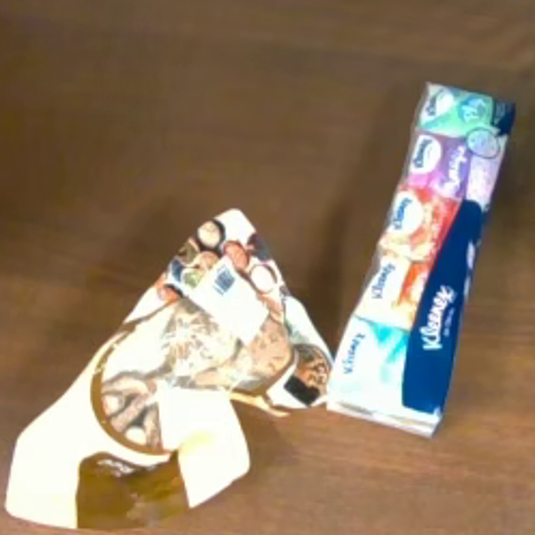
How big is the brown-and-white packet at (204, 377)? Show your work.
Actual span ≈ 19.1 cm
Opposite edges: (76, 527), (283, 286)
Apparent span = √((283 - 76)² + (527 - 286)²) = 318 px
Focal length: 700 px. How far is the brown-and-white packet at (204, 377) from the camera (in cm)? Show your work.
Distance = focal length · actual span / apparent span = 700 · 19.1 / 318 = 42.0 cm
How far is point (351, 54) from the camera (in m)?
0.642
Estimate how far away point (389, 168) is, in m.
0.580
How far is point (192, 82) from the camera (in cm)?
62.6
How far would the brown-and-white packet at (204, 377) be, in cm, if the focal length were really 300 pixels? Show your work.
Distance = focal length · actual span / apparent span = 300 · 19.1 / 318 = 18.0 cm
